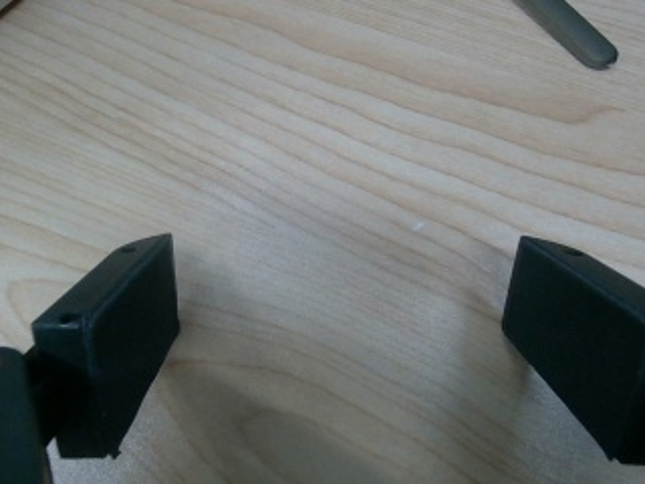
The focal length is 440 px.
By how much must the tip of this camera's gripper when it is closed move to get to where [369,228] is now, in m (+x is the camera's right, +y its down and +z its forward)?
(0.010, -0.010, 0.006)

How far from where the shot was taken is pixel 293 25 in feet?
0.510

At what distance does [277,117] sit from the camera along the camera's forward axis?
136 mm

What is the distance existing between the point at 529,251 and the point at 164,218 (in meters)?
0.090

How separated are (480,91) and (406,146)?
3.4 centimetres

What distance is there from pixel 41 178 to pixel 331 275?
9.0cm

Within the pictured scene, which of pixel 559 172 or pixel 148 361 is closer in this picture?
pixel 148 361

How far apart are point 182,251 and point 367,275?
0.049 meters

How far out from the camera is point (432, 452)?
0.095 metres

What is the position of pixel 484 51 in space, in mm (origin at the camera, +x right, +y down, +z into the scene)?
(55, -65, 151)

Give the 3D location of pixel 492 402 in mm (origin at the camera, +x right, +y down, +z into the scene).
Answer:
(38, 36, 100)

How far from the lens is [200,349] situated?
4.06 inches

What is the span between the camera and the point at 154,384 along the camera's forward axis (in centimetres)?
10.0

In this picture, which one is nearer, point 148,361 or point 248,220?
point 148,361

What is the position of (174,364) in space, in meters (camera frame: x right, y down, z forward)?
(-0.035, 0.029, 0.102)

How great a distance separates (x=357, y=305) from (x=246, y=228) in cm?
3.6

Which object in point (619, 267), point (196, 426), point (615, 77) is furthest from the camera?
point (615, 77)

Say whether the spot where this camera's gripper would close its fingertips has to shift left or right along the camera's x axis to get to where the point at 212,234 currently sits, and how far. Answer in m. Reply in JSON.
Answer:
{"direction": "left", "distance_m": 0.032}

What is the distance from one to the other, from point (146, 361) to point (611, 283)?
79 mm

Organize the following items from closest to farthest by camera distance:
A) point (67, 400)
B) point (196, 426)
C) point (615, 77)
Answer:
point (67, 400)
point (196, 426)
point (615, 77)

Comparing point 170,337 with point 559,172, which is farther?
point 559,172

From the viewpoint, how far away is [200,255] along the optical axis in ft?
0.374

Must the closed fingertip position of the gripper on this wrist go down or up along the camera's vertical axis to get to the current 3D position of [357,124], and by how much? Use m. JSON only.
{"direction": "up", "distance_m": 0.043}

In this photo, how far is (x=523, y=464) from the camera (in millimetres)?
95

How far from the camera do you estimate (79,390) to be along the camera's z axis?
2.41 inches

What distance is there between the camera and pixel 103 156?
12.7 centimetres

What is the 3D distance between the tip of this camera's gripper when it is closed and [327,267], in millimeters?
1
